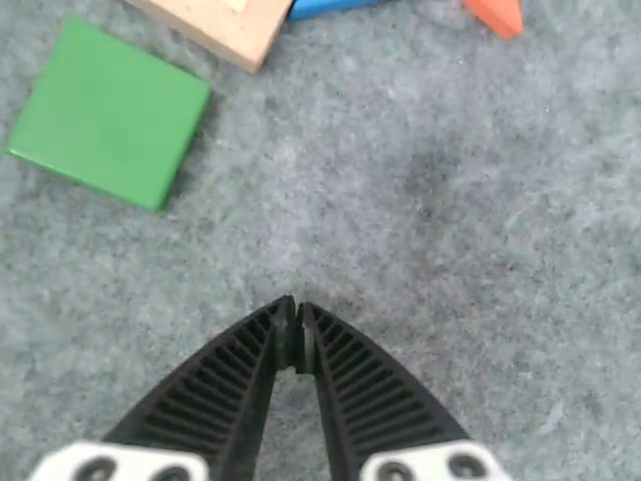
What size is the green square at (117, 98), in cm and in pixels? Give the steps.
Real size ~ 3.5 cm
Edges: (80, 181), (140, 49)
Apparent size = sqrt((140 - 80)**2 + (181 - 49)**2) = 145 px
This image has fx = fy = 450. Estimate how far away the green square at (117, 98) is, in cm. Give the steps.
Distance = focal length * real size / apparent size = 450 * 3.5 / 145 = 10.9 cm
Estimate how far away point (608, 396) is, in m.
0.17
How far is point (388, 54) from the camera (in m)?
0.14
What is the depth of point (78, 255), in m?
0.11
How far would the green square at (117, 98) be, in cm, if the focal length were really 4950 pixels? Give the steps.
Distance = focal length * real size / apparent size = 4950 * 3.5 / 145 = 119.5 cm
